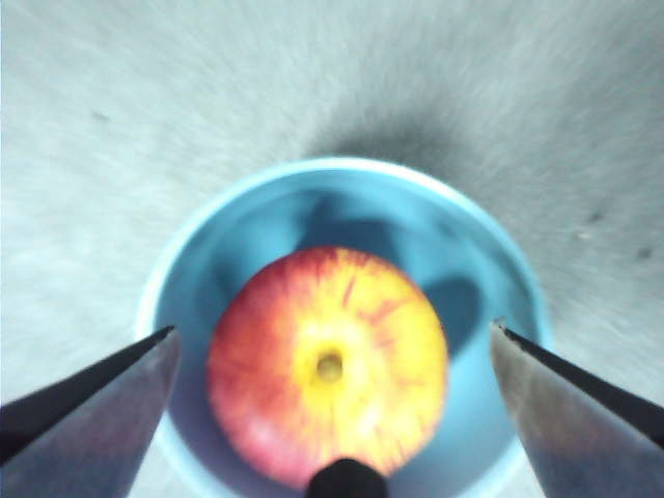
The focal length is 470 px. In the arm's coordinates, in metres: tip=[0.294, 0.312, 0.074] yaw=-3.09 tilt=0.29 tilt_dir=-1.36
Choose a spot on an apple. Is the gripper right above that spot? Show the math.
Apple: at (328, 362)
Going straight down, the gripper lands at: (339, 337)
Error right in the image ≈ -0.002 m
Error up in the image ≈ -0.004 m
Image right, in the arm's axes = (cos(yaw), sin(yaw)) = (cos(-3.09), sin(-3.09)) = (-0.999, -0.052)
Image up, in the arm's axes = (-sin(yaw), cos(yaw)) = (0.052, -0.999)
Move = error right · image right + error up · image up = -0.002 · (-0.999, -0.052) + (-0.004) · (0.052, -0.999) = (0.002, 0.004) m
Goal = tip + move = (0.294, 0.312) + (0.002, 0.004) = (0.296, 0.316) m
Length of the move = √(0.002² + 0.004²) = 0.004 m
Lined up (within 0.02 m)? 0.004 < 0.02, so yes
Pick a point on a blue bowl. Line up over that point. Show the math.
Blue bowl: at (386, 210)
Going straight down, the gripper lands at: (339, 337)
Error right in the image ≈ 0.016 m
Error up in the image ≈ 0.037 m
Image right, in the arm's axes = (cos(yaw), sin(yaw)) = (cos(-3.09), sin(-3.09)) = (-0.999, -0.052)
Image up, in the arm's axes = (-sin(yaw), cos(yaw)) = (0.052, -0.999)
Move = error right · image right + error up · image up = 0.016 · (-0.999, -0.052) + 0.037 · (0.052, -0.999) = (-0.014, -0.038) m
Goal = tip + move = (0.294, 0.312) + (-0.014, -0.038) = (0.280, 0.274) m
Length of the move = √((-0.014)² + (-0.038)²) = 0.040 m
Lined up to begin with (within 0.02 m)? 0.040 ≥ 0.02, so no
